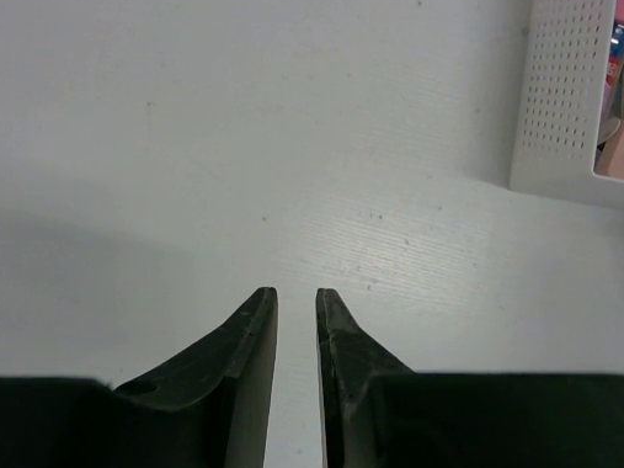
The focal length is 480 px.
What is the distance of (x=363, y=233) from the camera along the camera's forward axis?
393 mm

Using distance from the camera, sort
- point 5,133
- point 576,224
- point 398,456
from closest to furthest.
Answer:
point 398,456, point 5,133, point 576,224

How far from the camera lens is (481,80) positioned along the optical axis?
41.0 cm

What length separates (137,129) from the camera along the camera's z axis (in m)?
0.369

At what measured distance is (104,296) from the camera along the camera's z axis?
1.193 ft

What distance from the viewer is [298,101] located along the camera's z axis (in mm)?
387

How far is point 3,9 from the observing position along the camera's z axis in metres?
0.358

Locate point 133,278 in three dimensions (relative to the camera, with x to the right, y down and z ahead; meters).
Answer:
(-0.137, 0.035, 0.367)

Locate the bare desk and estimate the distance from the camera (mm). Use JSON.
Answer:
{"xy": [224, 128], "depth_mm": 379}

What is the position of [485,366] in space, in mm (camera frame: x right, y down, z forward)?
(148, 113, 405)

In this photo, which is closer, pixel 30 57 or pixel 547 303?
pixel 30 57

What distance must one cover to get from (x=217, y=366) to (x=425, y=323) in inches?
13.24

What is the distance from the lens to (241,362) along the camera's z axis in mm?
91

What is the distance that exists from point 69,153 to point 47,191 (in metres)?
0.033

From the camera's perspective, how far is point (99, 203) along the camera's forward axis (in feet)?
1.195

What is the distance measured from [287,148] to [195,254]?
0.111 metres

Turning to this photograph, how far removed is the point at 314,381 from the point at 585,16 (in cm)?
33.9

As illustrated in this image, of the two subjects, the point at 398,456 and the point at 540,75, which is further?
the point at 540,75
